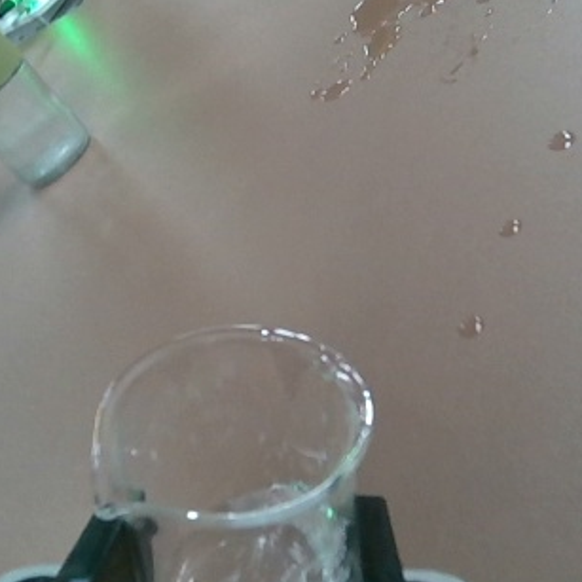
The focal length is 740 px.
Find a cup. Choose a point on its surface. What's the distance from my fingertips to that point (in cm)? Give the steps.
Where the fingertips would meet: pixel (248, 535), depth ≈ 16.4 cm
Cup: pixel (230, 436), depth ≈ 17.4 cm
Forward = object depth - fingertip depth = 17.4 - 16.4 = 1.0 cm
Right of the fingertips ≈ -0.5 cm
Down from the fingertips ≈ -2.0 cm
Straight-line distance = sqrt(forward^2 + right^2 + down^2) = sqrt(1.0^2 + (-0.5)^2 + (-2.0)^2) = 2.3 cm
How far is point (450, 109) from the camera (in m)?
0.380
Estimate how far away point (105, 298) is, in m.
0.435
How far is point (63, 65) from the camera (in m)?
0.841
